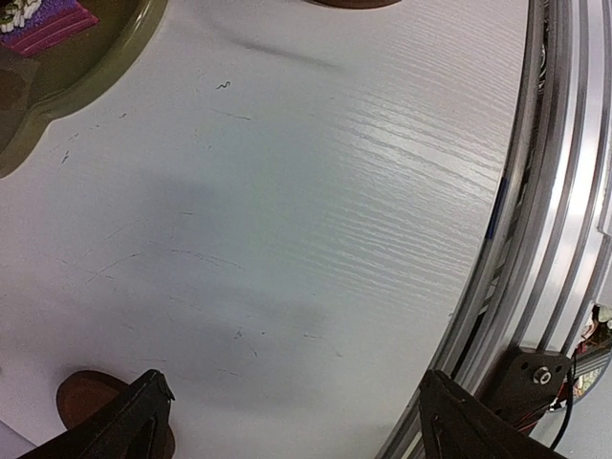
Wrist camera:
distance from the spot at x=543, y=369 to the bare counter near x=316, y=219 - 20.0 cm
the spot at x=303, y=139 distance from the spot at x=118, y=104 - 11.7 cm
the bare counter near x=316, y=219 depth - 18.0 cm
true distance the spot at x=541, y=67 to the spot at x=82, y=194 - 32.6 cm
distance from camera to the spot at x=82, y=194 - 18.0 cm
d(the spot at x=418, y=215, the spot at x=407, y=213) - 0.7 cm
